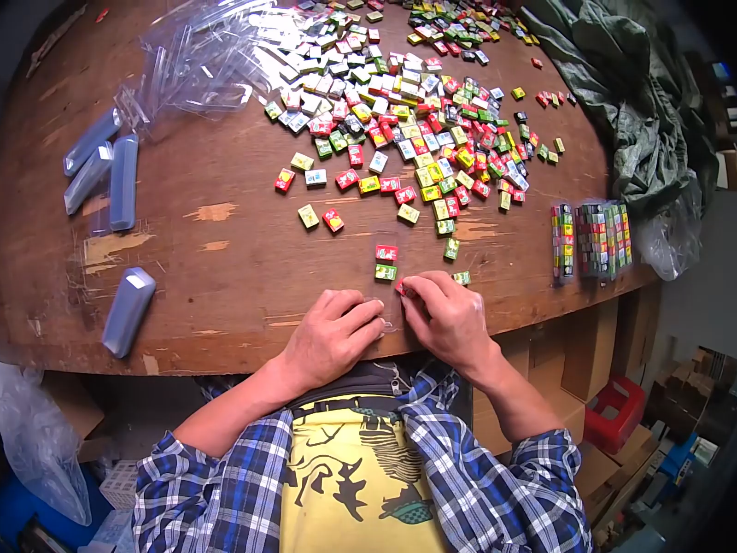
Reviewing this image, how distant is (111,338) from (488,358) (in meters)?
0.50

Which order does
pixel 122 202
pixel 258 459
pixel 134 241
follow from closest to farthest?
pixel 258 459, pixel 122 202, pixel 134 241

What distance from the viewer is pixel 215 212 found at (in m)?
0.32

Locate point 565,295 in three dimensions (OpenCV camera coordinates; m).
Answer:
(0.363, 0.032, 0.429)

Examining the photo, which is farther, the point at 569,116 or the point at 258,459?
the point at 569,116

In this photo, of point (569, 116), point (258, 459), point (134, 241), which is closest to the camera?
point (258, 459)

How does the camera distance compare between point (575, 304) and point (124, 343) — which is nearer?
point (124, 343)

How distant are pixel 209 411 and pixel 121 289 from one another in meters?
0.20

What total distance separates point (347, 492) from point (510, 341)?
20.23 inches

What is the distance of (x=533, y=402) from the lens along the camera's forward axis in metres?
0.30

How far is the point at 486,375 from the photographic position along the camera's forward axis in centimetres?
30.9

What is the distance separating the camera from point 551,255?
1.352ft

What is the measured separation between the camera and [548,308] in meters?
0.42

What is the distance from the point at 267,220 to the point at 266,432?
242 millimetres

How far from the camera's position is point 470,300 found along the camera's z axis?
29.7 cm

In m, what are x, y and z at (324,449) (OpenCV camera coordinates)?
(-0.039, 0.166, 0.235)

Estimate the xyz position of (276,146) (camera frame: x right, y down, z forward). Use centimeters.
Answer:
(-11.4, -16.7, 32.2)

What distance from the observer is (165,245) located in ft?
1.00

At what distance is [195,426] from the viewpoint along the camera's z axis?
0.26 metres

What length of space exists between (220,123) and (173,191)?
0.368 ft

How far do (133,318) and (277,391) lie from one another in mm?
222

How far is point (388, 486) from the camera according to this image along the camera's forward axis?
19.5 centimetres

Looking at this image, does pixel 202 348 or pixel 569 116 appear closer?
pixel 202 348
